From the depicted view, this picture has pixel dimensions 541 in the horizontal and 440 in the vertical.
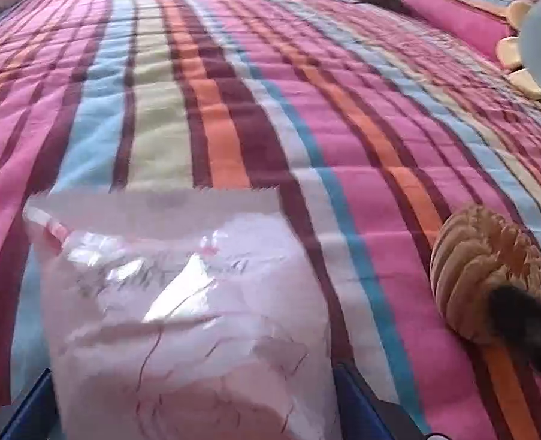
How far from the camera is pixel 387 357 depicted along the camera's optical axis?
11.7 cm

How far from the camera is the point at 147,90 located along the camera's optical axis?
9.07 inches

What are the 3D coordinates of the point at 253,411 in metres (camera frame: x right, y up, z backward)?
(-0.002, -0.041, -0.072)

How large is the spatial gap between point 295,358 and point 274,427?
0.068ft

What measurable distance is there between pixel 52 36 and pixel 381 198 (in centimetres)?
40.2

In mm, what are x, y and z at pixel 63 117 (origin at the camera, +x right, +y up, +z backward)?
(-123, 68, -195)

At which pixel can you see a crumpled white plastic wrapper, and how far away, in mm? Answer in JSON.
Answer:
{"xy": [187, 377], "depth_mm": 73}

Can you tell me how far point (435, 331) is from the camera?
12.8 cm

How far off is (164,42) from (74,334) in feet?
1.053

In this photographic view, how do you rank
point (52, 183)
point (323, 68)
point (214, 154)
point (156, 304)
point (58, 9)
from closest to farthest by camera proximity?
point (156, 304) → point (52, 183) → point (214, 154) → point (323, 68) → point (58, 9)

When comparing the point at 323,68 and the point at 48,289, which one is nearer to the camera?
the point at 48,289

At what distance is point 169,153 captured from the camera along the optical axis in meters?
0.177

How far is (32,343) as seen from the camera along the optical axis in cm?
9.6

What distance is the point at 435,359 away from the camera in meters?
0.119

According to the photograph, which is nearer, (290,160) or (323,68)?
(290,160)

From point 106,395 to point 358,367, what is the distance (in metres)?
0.080

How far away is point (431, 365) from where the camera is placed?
0.385 ft

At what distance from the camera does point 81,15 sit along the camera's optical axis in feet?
1.404
